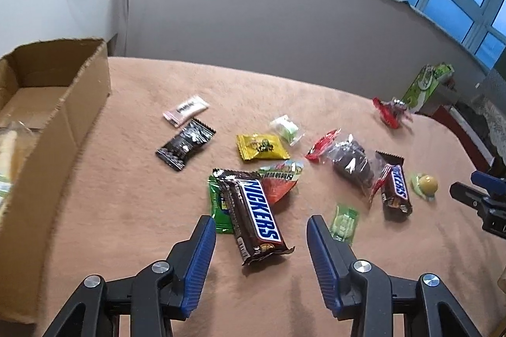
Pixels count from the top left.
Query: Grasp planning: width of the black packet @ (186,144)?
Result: around 2.4 centimeters
